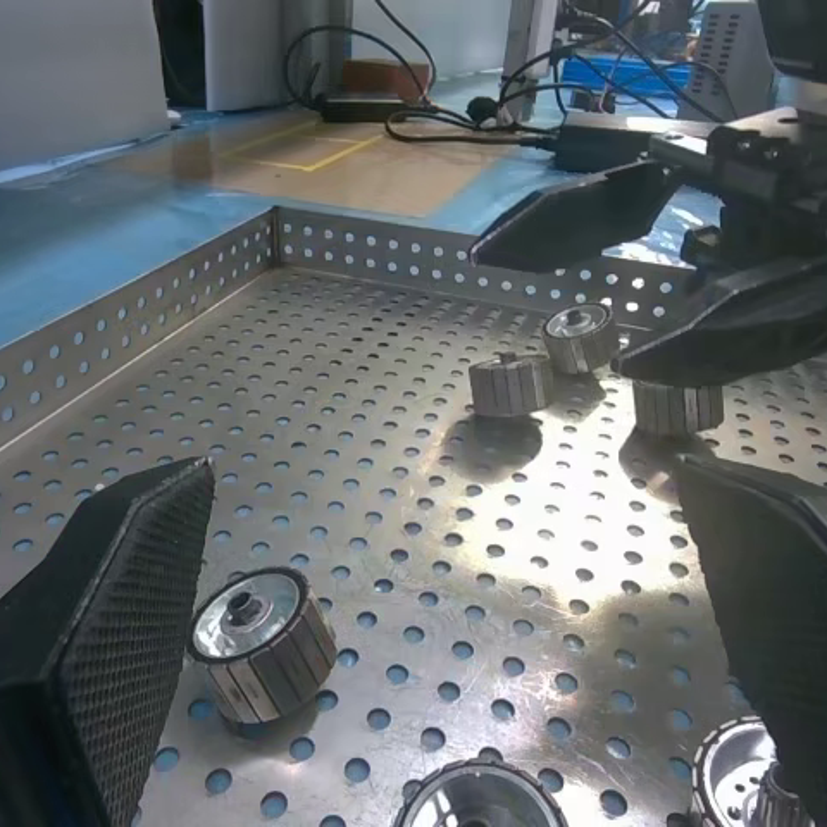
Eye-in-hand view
Q1. If a sensor reports each object's distance from the lens in meters, which reading would be higher, the shiny silver roller at (667, 412) or the metal roller at (261, 636)?
A1. the shiny silver roller

Q2. Viewing this photo the right way up, on which side of the shiny silver roller at (667, 412) does the metal roller at (261, 636) appear: left or right?
A2. left

Q3. Trimming one side off the image so that the shiny silver roller at (667, 412) is cut out, which side goes, the left or right?
A3. right

Q4. Suppose the image is rotated 180 degrees. Which of the shiny silver roller at (667, 412) or the metal roller at (261, 636) would end up nearer the bottom edge?
A4. the shiny silver roller

Q5. If the photo were a map with north at the top, would the metal roller at (261, 636) be north of the shiny silver roller at (667, 412)?
A5. no

